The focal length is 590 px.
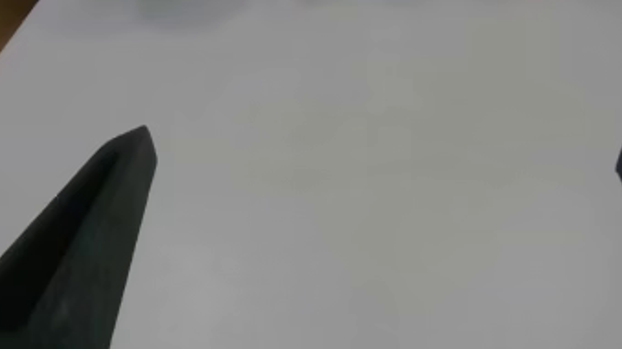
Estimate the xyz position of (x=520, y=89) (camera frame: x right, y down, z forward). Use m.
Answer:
(0.133, -0.054, 0.368)

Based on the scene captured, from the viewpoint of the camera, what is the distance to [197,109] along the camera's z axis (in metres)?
0.372

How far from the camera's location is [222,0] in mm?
471

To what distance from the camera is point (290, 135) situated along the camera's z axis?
13.72 inches

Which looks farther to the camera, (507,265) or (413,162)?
(413,162)

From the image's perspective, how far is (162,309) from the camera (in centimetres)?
26.7

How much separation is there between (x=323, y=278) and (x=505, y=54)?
0.219 m

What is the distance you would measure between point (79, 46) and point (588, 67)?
35.3 cm

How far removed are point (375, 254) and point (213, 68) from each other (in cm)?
18.9

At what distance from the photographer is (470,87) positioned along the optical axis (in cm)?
37.2

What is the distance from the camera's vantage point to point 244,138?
34.8cm

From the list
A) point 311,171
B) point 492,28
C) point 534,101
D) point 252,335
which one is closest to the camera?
point 252,335

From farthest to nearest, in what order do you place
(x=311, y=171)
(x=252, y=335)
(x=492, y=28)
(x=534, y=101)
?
(x=492, y=28), (x=534, y=101), (x=311, y=171), (x=252, y=335)

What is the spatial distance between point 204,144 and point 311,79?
85 mm

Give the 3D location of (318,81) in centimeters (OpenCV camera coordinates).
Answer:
(0.5, -6.0, 38.6)

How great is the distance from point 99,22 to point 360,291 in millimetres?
311

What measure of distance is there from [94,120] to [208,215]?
0.381 feet

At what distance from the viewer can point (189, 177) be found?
1.073ft

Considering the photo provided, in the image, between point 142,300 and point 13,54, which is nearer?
point 142,300

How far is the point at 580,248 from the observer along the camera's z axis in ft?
0.904

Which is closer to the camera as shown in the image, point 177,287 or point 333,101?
point 177,287

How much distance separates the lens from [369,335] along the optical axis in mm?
251

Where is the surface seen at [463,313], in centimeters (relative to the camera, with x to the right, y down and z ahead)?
(6.7, 6.0, 25.5)
